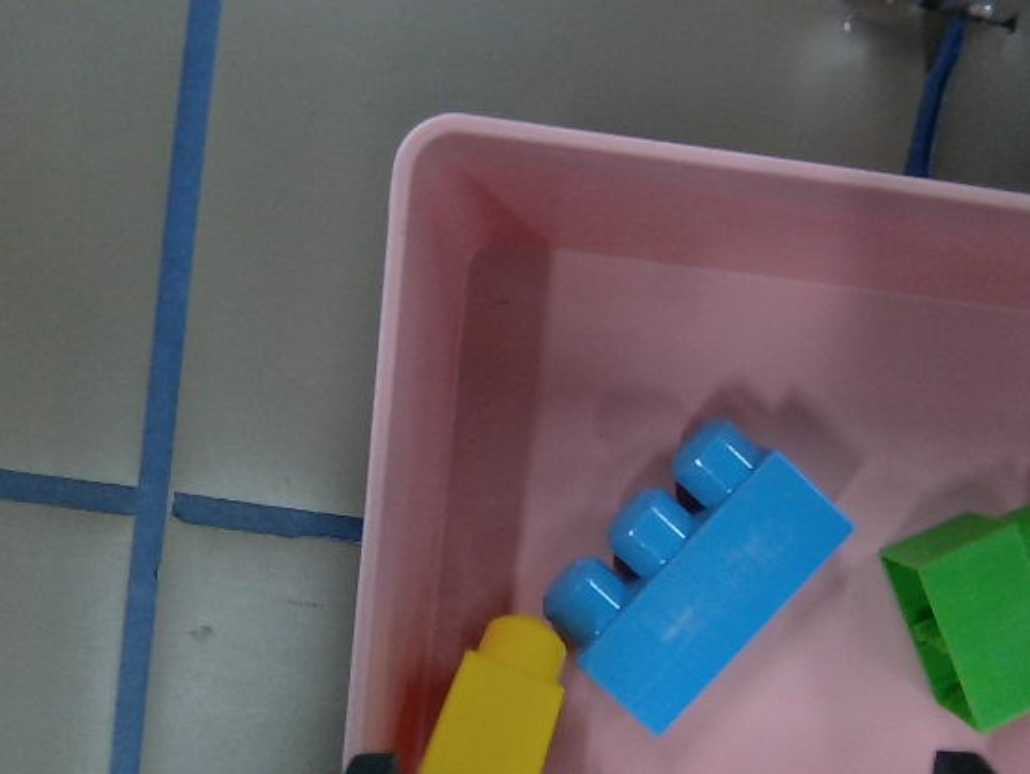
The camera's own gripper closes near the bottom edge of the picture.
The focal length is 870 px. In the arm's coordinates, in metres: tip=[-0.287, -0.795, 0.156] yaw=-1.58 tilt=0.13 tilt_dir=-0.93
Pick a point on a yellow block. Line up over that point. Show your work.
Yellow block: at (489, 744)
Spot straight below the gripper: (608, 619)
Offset right in the picture ~ -0.039 m
Offset up in the picture ~ -0.034 m
Picture right, in the arm's axes = (cos(yaw), sin(yaw)) = (cos(-1.58), sin(-1.58)) = (-0.009, -1.000)
Picture up, in the arm's axes = (-sin(yaw), cos(yaw)) = (1.000, -0.009)
Move = offset right * picture right + offset up * picture up = -0.039 * (-0.009, -1.000) + (-0.034) * (1.000, -0.009) = (-0.034, 0.039) m
Target = tip + move = (-0.287, -0.795) + (-0.034, 0.039) = (-0.321, -0.756) m
Distance to move = sqrt((-0.034)**2 + 0.039**2) = 0.052 m
Already lined up (within 0.02 m)? 0.052 >= 0.02, so no
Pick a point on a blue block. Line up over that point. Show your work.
Blue block: at (718, 566)
Spot straight below the gripper: (608, 619)
Offset right in the picture ~ 0.036 m
Offset up in the picture ~ 0.016 m
Picture right, in the arm's axes = (cos(yaw), sin(yaw)) = (cos(-1.58), sin(-1.58)) = (-0.009, -1.000)
Picture up, in the arm's axes = (-sin(yaw), cos(yaw)) = (1.000, -0.009)
Move = offset right * picture right + offset up * picture up = 0.036 * (-0.009, -1.000) + 0.016 * (1.000, -0.009) = (0.016, -0.036) m
Target = tip + move = (-0.287, -0.795) + (0.016, -0.036) = (-0.271, -0.831) m
Distance to move = sqrt(0.016**2 + (-0.036)**2) = 0.039 m
Already lined up (within 0.02 m)? 0.039 >= 0.02, so no
